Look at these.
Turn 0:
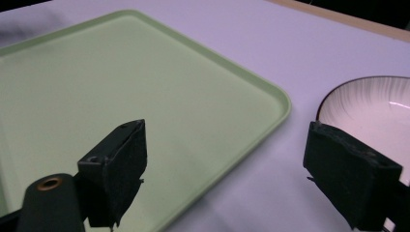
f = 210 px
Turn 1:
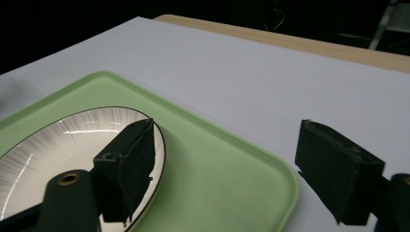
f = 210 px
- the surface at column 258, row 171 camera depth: 0.204 m
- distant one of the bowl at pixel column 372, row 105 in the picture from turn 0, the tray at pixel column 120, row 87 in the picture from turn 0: the tray
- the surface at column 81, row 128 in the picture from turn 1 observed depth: 0.256 m
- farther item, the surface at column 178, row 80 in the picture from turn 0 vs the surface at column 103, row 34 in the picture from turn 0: the surface at column 103, row 34 in the picture from turn 0
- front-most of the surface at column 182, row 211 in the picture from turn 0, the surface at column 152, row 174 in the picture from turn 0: the surface at column 182, row 211 in the picture from turn 0
